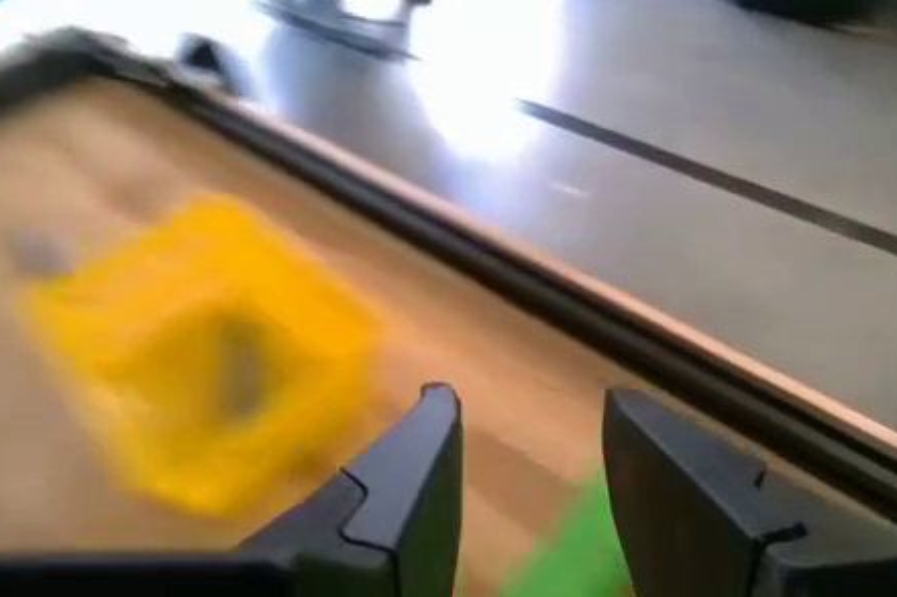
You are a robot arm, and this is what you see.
Check whether the width of the yellow square plastic bin is under 200 millimetres. (Y/N)
Y.

